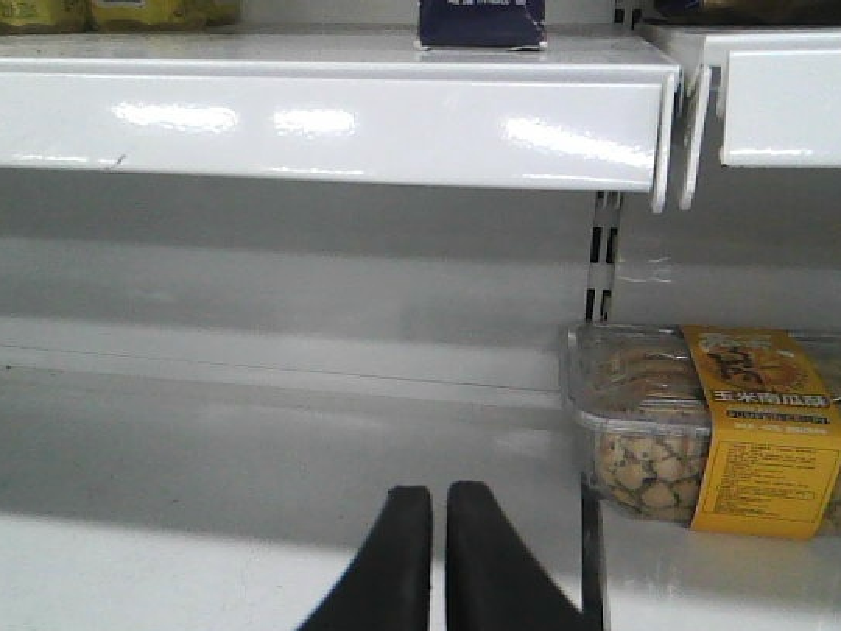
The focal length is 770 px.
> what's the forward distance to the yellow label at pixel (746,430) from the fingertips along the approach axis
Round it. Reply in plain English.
The forward offset of the yellow label at pixel (746,430) from the gripper's fingertips along the approach axis is 0.29 m.
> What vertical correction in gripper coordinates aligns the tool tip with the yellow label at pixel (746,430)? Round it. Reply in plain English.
For the arm to point straight at the yellow label at pixel (746,430), its up/down shift in gripper coordinates is 0.13 m down.
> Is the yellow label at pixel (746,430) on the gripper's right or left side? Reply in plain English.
Measured against the claw, the yellow label at pixel (746,430) lies right.
